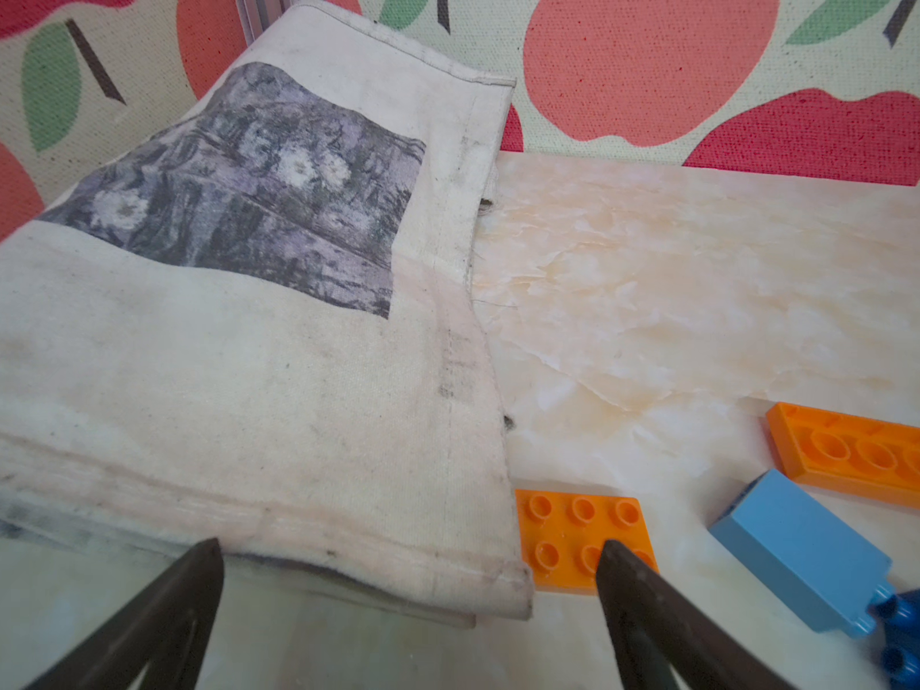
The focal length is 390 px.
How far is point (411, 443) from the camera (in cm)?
13.7
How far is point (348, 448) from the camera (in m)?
0.135
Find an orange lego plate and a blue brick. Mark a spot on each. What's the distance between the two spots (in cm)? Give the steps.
Orange lego plate: at (567, 523), depth ≈ 14.8 cm
Blue brick: at (820, 566), depth ≈ 13.2 cm
Difference in the image plane ≈ 8.0 cm
Depth difference = 14.8 - 13.2 = 1.6 cm
Total distance = sqrt(difference in the image plane^2 + depth difference^2) = sqrt(8.0^2 + 1.6^2) = 8.2 cm
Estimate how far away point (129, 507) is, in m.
0.104
